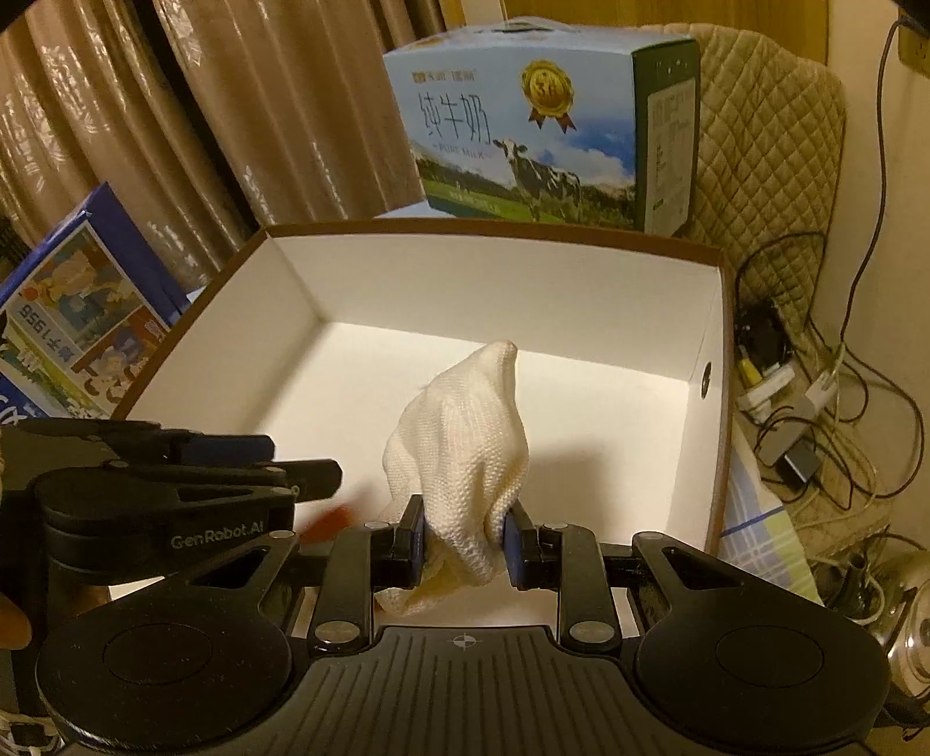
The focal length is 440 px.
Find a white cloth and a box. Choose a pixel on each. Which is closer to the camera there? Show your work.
White cloth: at (457, 447), depth ≈ 12.7 cm
Box: at (530, 119), depth ≈ 28.9 cm
Depths: 12.7 < 28.9
Closer to the camera: white cloth
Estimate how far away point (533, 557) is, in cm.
9.2
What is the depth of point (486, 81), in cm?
28.6
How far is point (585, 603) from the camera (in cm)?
6.6
